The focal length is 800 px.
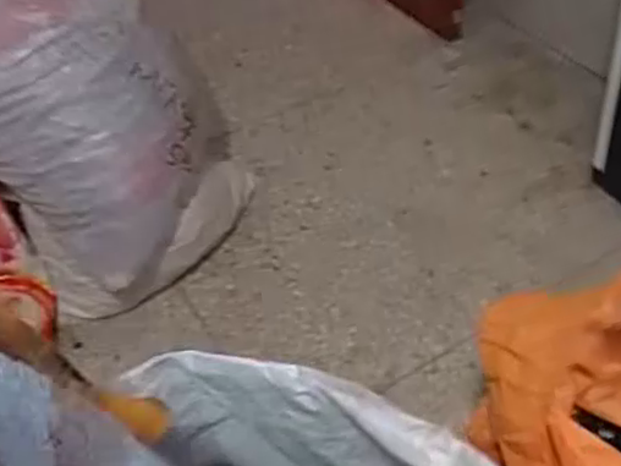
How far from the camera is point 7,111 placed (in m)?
1.12

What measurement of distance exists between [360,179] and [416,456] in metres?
1.03

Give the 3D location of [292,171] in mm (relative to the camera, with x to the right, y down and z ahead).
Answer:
(-35, -128, 1654)

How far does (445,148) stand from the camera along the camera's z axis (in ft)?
5.39

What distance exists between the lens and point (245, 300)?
4.681 feet

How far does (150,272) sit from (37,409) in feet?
3.35

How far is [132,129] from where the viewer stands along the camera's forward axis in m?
1.19

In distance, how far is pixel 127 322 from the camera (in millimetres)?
1443

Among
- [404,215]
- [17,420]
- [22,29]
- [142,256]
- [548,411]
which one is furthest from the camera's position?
[404,215]

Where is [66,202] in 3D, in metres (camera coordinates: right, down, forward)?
(-0.362, -0.048, 1.209)

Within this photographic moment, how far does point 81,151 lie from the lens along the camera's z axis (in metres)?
1.15

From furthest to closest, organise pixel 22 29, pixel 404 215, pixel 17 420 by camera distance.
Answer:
pixel 404 215, pixel 22 29, pixel 17 420

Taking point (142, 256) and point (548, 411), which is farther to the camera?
point (142, 256)

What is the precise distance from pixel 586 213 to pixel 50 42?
1056 mm

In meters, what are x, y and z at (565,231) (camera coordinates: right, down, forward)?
(0.520, -0.004, 1.616)

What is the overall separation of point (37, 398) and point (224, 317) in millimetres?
1131

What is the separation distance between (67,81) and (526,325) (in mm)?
716

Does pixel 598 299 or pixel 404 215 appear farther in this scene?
pixel 404 215

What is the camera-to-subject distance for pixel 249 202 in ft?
5.09

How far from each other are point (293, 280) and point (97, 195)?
41.0 centimetres

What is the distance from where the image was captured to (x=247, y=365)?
68.8cm

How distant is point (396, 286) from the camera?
1420mm

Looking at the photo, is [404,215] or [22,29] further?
[404,215]
